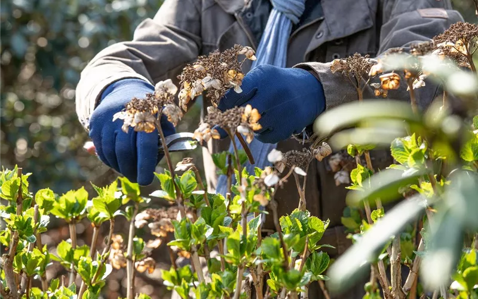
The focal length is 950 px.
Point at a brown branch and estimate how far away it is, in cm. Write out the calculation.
Pixel: (29, 250)
Endpoints: (21, 294), (36, 204)
Apparent size = √((36 - 21)² + (294 - 204)²) = 91 px
True size ≈ 13.5 cm
Depth = focal length · true size / apparent size = 950 · 13.5 / 91 = 140.9 cm
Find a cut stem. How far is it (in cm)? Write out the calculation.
Pixel: (169, 167)
Endpoints: (159, 113), (184, 217)
Apparent size = √((184 - 159)² + (217 - 113)²) = 107 px
True size ≈ 13.9 cm
Depth = focal length · true size / apparent size = 950 · 13.9 / 107 = 123.4 cm
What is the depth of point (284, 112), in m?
1.514
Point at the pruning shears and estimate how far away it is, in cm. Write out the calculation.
Pixel: (170, 142)
Endpoints: (84, 148), (196, 142)
Apparent size = √((196 - 84)² + (148 - 142)²) = 112 px
True size ≈ 17.0 cm
Depth = focal length · true size / apparent size = 950 · 17.0 / 112 = 144.2 cm
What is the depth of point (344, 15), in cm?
199.4
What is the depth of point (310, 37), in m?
2.048
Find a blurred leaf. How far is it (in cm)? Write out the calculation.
Pixel: (371, 244)
Endpoints: (330, 287), (419, 196)
Apparent size = √((419 - 330)² + (287 - 196)²) = 127 px
True size ≈ 13.1 cm
Depth = focal length · true size / apparent size = 950 · 13.1 / 127 = 98.0 cm
